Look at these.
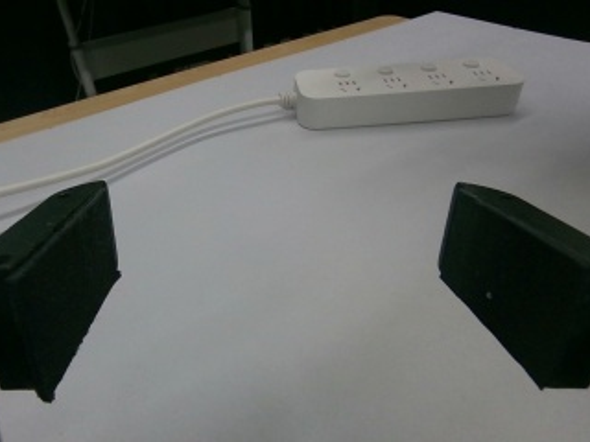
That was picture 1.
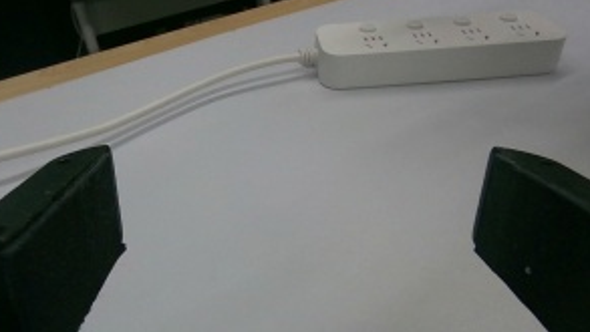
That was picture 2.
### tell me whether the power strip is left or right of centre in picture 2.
Right.

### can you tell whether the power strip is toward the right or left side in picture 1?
Right.

